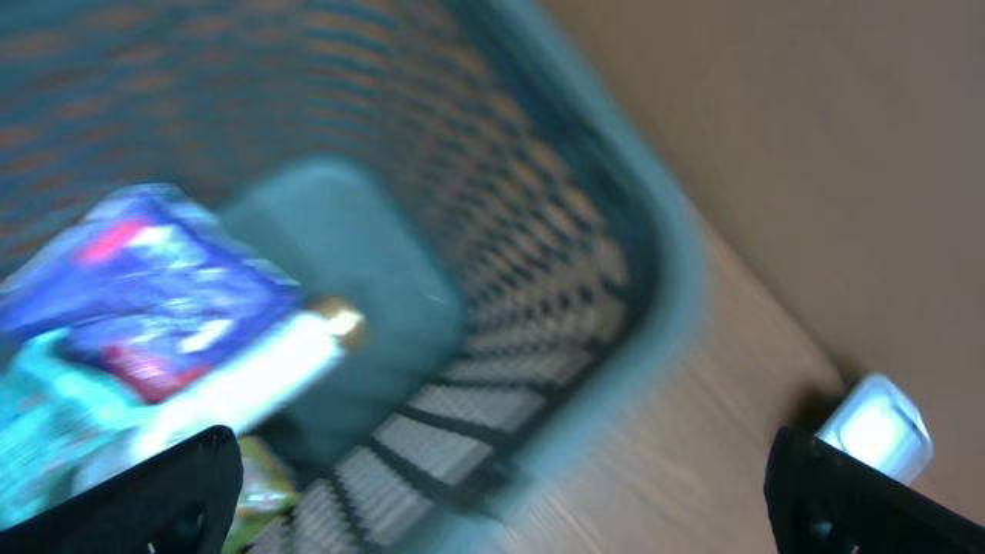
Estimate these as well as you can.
Approach-axis distance from fingertips to the basket at (402, 143), please. No need to be exact.
331 millimeters
Tell me the sideways distance I'd have to cover to line up with the basket at (402, 143). No need to be exact.
Left: 73 millimeters
